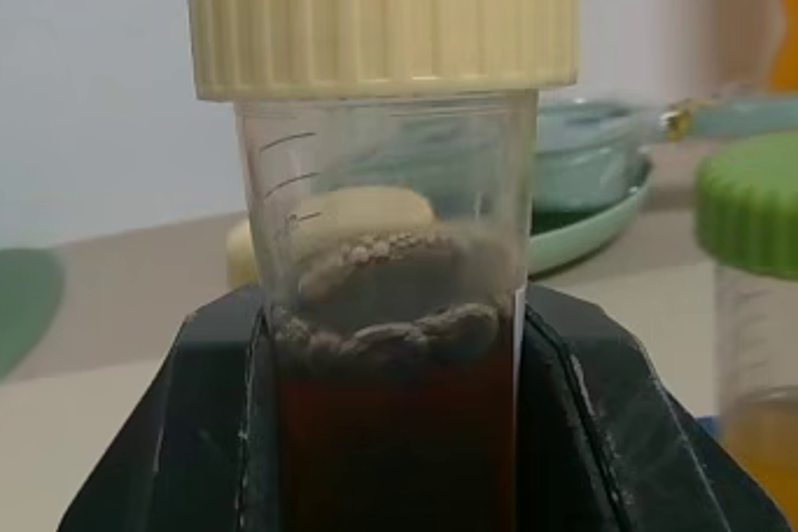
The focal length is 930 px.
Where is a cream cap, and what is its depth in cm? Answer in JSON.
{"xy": [418, 12], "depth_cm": 6.6}
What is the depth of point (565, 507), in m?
0.070
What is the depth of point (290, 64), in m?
0.069
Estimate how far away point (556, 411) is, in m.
0.073
